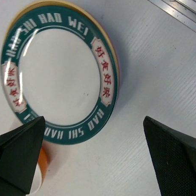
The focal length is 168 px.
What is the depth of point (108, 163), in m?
0.30
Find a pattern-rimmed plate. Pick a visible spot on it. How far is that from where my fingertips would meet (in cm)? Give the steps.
Where the fingertips would meet: at (93, 116), depth ≈ 14.9 cm
Pattern-rimmed plate: at (59, 74), depth ≈ 26.5 cm
Ahead = object depth - fingertip depth = 26.5 - 14.9 = 11.6 cm
Right of the fingertips ≈ -5.4 cm
Down from the fingertips ≈ -5.2 cm
Straight-line distance = √(ahead² + right² + down²) = √(11.6² + (-5.4)² + (-5.2)²) = 13.8 cm
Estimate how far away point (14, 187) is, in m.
0.10
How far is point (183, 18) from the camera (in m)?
0.21
